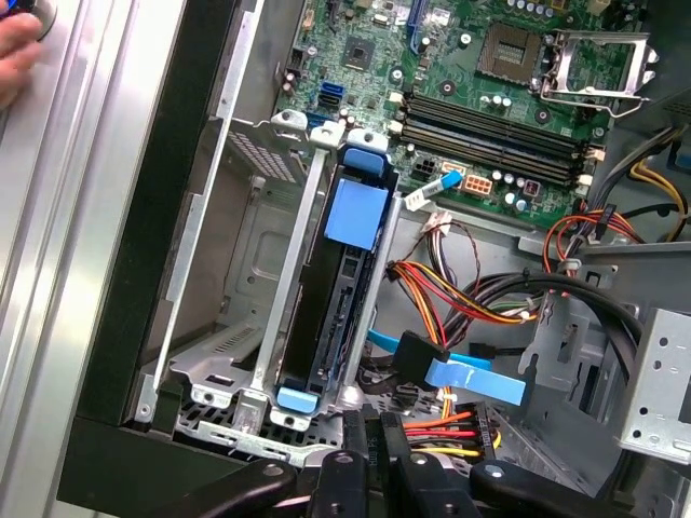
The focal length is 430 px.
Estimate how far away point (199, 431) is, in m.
0.172
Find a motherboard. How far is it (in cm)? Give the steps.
Position in the image: (437, 75)
Edges: (294, 45), (609, 120)
Size in pixels = sqrt((609 - 294)^2 + (120 - 45)^2) = 324 px
Real size ≈ 24.4 cm
Distance = focal length * real size / size in pixels = 430 * 24.4 / 324 = 32.4 cm
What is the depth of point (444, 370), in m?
0.130
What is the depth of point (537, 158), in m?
0.314
